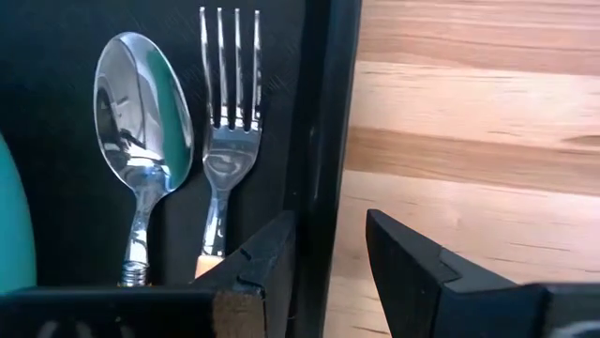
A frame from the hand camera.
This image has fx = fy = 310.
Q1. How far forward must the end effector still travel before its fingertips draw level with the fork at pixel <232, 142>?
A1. Approx. 2.3 cm.

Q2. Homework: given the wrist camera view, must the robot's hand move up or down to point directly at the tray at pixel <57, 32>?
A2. Shift up.

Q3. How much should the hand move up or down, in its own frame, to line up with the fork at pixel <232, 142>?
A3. Target offset 2.3 cm up.

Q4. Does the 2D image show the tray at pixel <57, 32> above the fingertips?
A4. Yes.

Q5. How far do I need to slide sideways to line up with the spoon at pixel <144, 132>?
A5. Roughly 7.3 cm left for the spoon at pixel <144, 132>.

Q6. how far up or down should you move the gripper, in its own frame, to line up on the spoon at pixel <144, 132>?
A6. Estimate: 2.8 cm up.

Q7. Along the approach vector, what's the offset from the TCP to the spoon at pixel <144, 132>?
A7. 1.8 cm in the pointing direction.

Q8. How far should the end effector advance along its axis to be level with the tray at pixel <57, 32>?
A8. Looks like 5.4 cm.

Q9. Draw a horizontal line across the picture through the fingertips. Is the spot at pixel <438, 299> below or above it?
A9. The spot at pixel <438, 299> appears below the fingertips in the picture.

